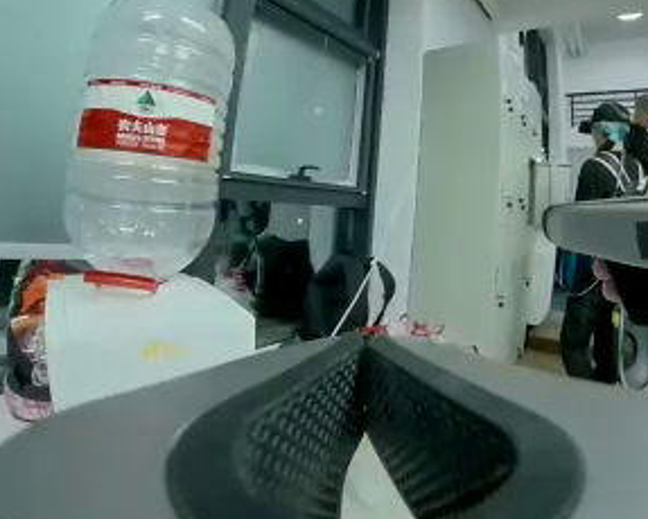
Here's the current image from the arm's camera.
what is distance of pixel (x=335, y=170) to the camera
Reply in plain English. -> 1.62 meters from the camera.
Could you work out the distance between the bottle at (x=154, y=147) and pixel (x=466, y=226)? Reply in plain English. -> I get 1.29 meters.
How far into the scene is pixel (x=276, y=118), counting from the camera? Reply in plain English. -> It's roughly 1.33 meters from the lens.
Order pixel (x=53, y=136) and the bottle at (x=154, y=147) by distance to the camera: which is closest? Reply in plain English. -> Looks like the bottle at (x=154, y=147).
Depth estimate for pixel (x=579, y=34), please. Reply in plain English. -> 4.32 meters.
